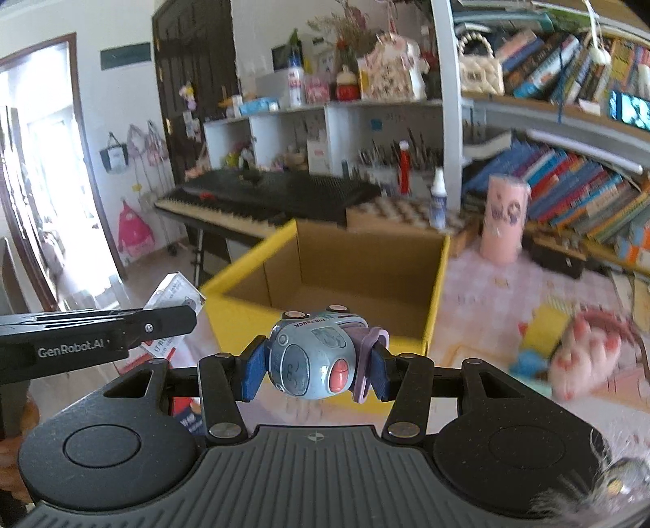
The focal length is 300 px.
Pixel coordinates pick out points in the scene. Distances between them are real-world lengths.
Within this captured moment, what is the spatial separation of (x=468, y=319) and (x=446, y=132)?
1.415 ft

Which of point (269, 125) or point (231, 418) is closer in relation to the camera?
point (231, 418)

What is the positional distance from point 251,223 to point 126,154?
1.973m

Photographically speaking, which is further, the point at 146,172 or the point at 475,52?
the point at 146,172

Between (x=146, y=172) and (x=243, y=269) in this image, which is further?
(x=146, y=172)

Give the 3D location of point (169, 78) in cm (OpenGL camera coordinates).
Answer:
(-113.6, 149.2, -183.4)

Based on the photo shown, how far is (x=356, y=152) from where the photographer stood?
100.4cm

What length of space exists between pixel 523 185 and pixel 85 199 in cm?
287.9

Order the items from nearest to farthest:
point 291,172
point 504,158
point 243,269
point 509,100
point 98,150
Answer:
point 243,269 < point 509,100 < point 504,158 < point 291,172 < point 98,150

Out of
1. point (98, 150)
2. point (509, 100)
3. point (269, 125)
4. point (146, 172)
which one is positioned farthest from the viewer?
point (146, 172)

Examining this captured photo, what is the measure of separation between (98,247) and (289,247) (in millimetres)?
2652

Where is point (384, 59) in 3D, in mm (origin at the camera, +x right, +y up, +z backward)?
(170, 504, -587)

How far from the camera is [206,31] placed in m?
1.360

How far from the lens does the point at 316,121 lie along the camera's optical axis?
1.185 meters

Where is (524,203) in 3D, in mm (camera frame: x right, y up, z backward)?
(387, 121, -450)

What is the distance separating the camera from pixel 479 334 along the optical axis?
37.3 cm

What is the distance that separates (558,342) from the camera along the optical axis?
0.871 ft

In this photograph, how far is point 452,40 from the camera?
46.6 centimetres

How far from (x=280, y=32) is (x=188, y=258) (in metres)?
1.870

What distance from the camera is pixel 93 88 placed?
157.8 centimetres

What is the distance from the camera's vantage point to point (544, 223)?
57.7 centimetres

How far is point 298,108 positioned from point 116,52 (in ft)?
6.772

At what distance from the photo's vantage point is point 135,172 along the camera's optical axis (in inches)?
82.92
